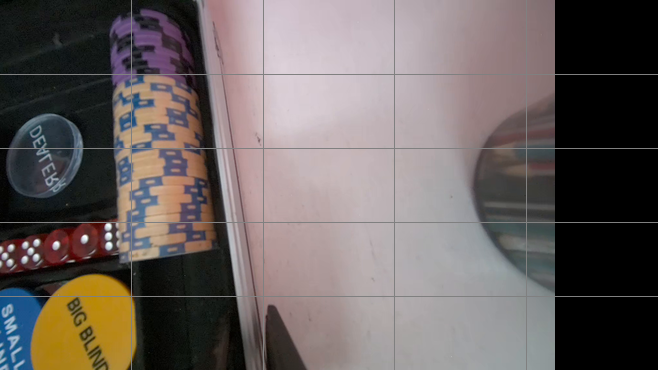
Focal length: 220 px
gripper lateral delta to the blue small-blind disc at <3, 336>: Left: 12.3 centimeters
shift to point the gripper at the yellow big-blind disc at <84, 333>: Left: 7.5 centimeters and down: 1.0 centimeters
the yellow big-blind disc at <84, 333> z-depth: 10.0 centimeters
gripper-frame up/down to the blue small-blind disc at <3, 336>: Down: 2.0 centimeters
